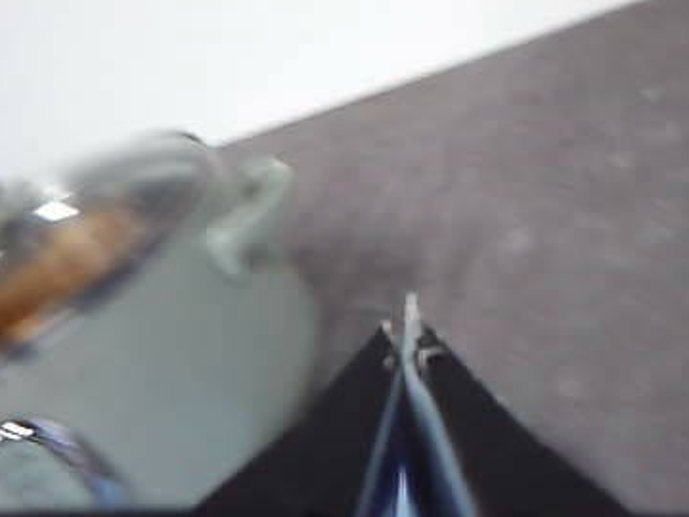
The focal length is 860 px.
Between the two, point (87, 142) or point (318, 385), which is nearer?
point (318, 385)

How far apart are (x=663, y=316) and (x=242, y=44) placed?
23.31 inches

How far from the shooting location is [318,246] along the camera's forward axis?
62.9cm

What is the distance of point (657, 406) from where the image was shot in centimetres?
35.4

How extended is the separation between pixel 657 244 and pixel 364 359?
0.36 m

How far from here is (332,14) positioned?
824mm

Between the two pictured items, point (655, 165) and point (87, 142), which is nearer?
point (655, 165)

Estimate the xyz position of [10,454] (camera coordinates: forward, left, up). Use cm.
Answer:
(35.9, 13.0, -7.6)

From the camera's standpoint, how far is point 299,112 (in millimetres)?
897

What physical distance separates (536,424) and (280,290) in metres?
0.14

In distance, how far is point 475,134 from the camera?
655 mm

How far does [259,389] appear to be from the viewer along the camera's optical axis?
0.42 metres

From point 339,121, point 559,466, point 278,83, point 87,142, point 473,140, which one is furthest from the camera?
point 87,142

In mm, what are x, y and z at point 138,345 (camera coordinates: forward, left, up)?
(376, 86, -36)

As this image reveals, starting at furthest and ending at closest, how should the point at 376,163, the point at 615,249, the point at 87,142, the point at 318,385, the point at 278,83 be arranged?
the point at 87,142, the point at 278,83, the point at 376,163, the point at 318,385, the point at 615,249

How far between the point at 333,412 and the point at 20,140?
100.6 cm

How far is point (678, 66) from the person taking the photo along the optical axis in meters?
0.59

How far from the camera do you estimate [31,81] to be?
0.97 metres

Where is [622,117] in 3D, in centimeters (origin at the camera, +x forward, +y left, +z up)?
(56.5, -18.8, 9.4)

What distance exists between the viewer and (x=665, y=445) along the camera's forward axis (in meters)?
0.34

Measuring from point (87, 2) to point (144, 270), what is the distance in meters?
0.60

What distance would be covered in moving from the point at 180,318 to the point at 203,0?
1.802 ft

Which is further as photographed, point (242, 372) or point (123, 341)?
point (242, 372)
